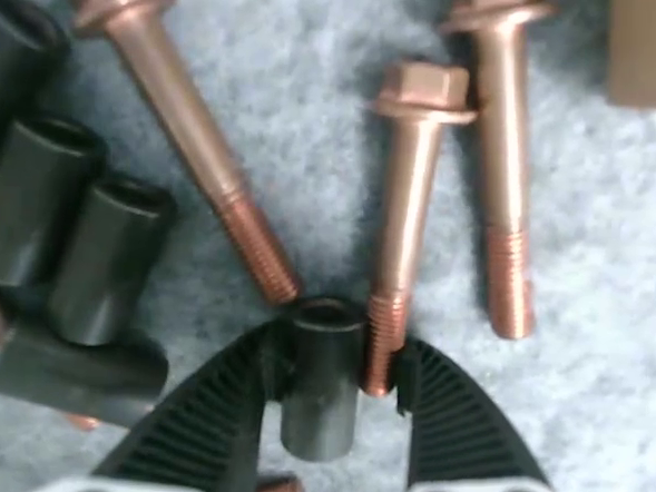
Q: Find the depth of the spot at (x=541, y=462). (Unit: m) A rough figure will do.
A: 0.12 m
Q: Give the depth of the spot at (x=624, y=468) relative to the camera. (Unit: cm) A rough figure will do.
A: 12 cm
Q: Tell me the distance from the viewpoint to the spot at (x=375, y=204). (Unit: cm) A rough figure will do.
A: 10 cm
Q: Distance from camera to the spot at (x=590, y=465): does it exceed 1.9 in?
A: yes
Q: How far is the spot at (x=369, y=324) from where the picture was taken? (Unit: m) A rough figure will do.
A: 0.11 m
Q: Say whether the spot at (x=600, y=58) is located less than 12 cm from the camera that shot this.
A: yes
